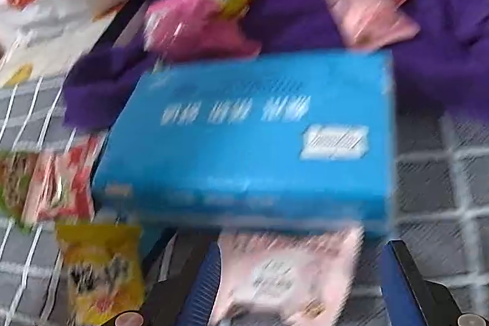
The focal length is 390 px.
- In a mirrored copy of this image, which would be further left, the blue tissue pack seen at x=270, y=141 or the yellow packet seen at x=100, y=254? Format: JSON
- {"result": "the blue tissue pack"}
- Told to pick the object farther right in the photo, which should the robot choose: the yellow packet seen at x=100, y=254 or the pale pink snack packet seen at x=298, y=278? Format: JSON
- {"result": "the pale pink snack packet"}
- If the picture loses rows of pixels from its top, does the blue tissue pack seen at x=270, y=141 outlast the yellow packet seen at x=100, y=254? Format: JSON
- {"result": "no"}
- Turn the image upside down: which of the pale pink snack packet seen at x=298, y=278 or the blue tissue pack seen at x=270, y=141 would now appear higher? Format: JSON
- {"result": "the pale pink snack packet"}
